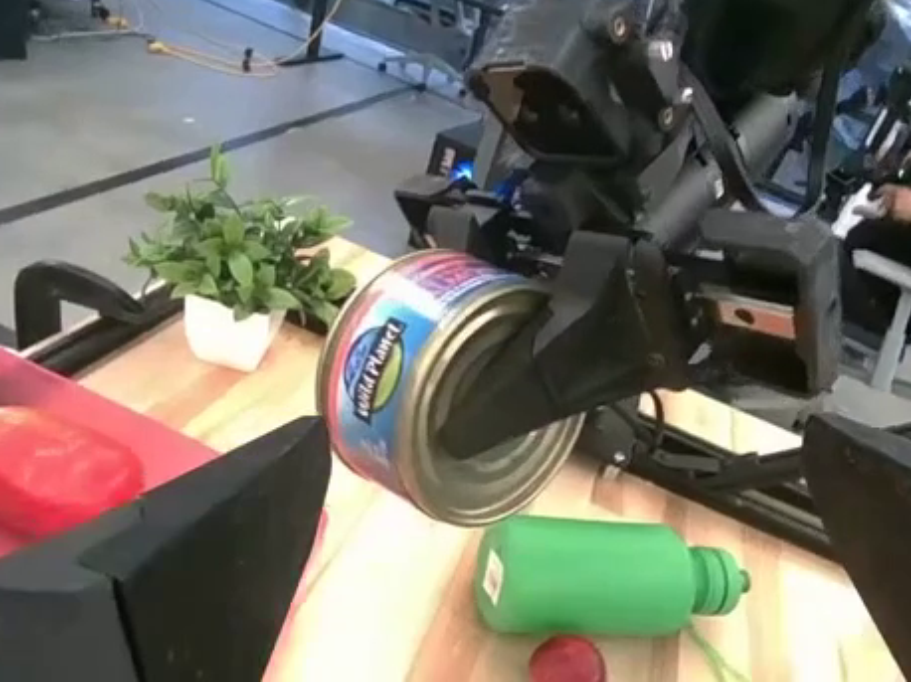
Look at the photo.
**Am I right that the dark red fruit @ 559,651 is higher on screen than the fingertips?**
no

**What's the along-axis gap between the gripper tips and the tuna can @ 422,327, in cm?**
7.3 cm

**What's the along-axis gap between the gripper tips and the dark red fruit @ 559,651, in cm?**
19.4 cm

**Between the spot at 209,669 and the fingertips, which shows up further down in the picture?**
the spot at 209,669

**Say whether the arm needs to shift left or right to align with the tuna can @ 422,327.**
left

